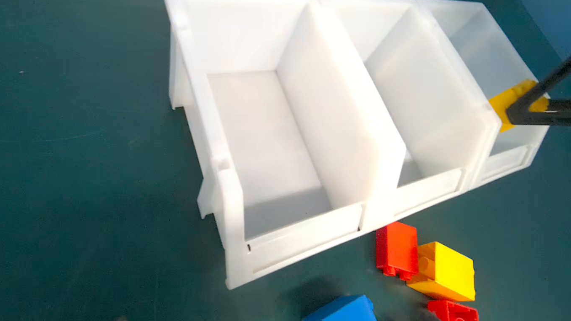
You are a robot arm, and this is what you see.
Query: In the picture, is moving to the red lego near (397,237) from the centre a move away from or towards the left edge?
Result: Away from.
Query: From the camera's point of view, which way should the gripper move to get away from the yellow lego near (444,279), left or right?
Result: Left.
